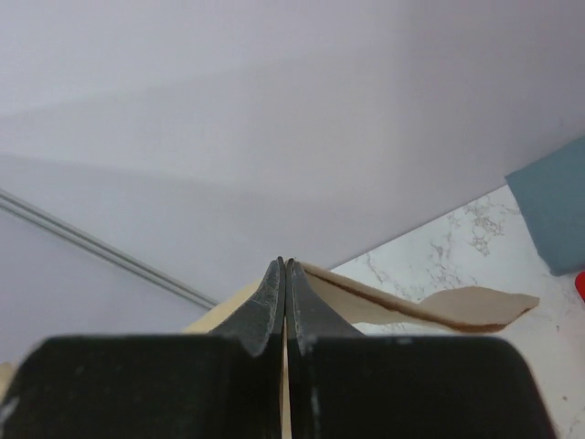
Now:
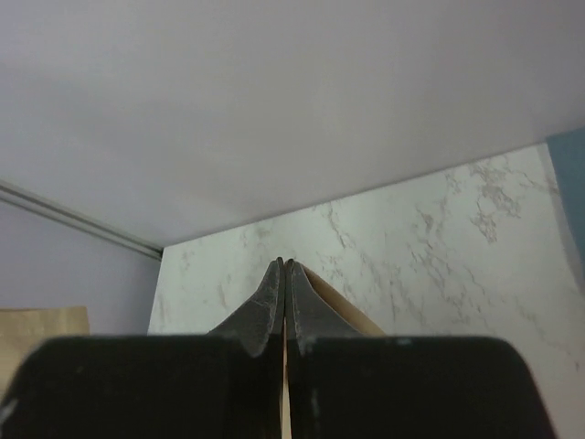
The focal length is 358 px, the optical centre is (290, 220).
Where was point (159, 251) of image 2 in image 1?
hidden
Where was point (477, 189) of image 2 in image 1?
[471, 222]
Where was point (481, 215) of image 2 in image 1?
[476, 238]
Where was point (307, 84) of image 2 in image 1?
[334, 165]
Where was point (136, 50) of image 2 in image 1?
[232, 159]
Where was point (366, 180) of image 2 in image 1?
[391, 230]
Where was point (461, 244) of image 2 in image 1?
[465, 261]
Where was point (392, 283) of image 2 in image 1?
[419, 299]
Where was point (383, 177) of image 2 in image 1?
[403, 226]
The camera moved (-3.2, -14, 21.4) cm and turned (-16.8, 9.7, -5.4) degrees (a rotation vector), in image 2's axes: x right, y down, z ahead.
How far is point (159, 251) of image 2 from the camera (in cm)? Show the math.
In image 1: hidden, so can't triangulate
Depth by eye ≈ 94.9 cm
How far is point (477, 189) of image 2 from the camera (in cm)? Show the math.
In image 1: (471, 222)
Lens distortion: small
With the camera's turn undone = (471, 222) rotated by (16.8, -9.7, 5.4) degrees = (409, 132)
Parallax in x = 409 - 477 = -68 px
Pixels from centre = 409 - 290 = 119 px
Depth = (focal length × move right - pixels from centre × move ahead) / parallax = (358 × (-3.2) - 119 × 21.4) / (-68) = (-1145.6 - 2546.6) / (-68) = -3692.2 / (-68) = 54.3 cm
